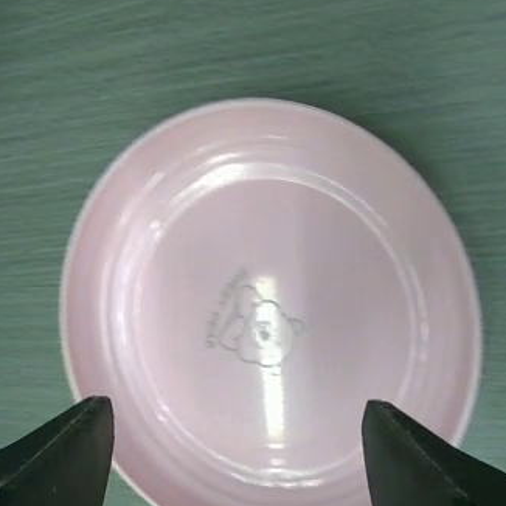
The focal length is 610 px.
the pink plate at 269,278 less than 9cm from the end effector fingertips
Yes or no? no
